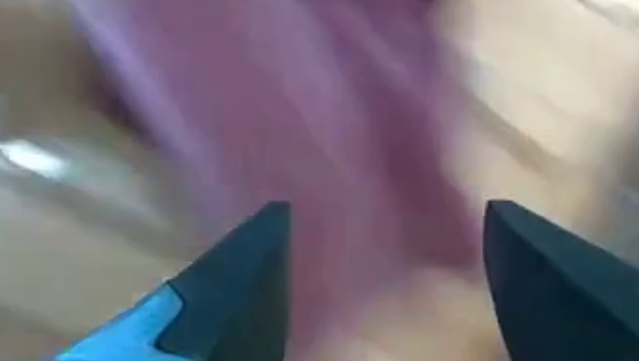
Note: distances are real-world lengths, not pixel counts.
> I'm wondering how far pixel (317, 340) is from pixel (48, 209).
Measured in 3D, the distance from pixel (48, 209) to pixel (317, 340) is 0.128 meters.
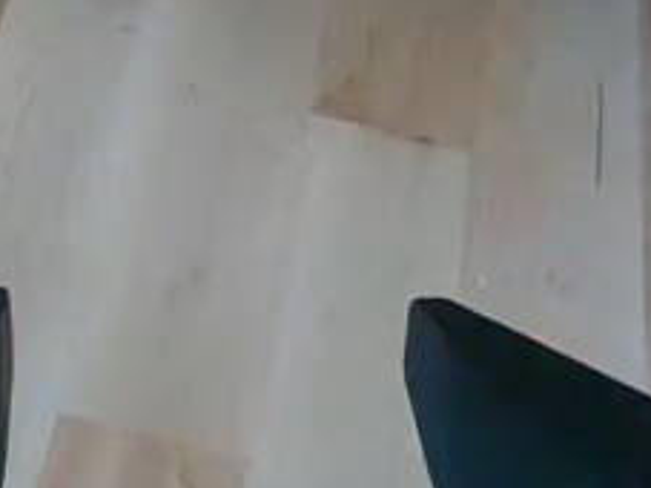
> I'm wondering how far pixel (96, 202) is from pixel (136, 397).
Measured in 3D, the distance from pixel (136, 397) to pixel (96, 202) is 0.050 meters.
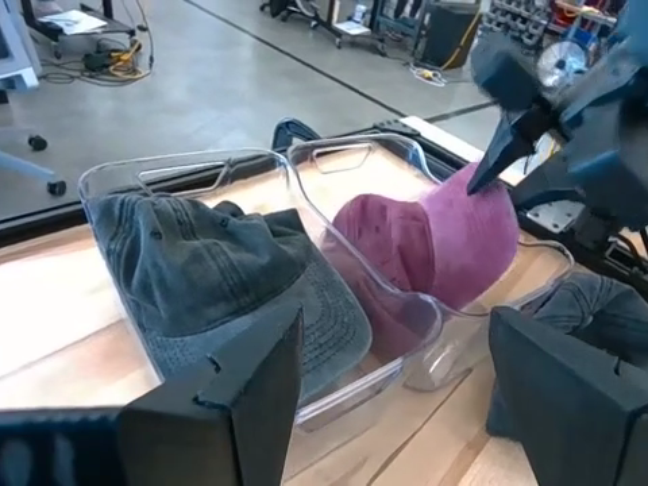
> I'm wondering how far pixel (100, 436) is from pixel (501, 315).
Measured in 3D, the distance from pixel (501, 315) to pixel (100, 436) is 0.086 meters.
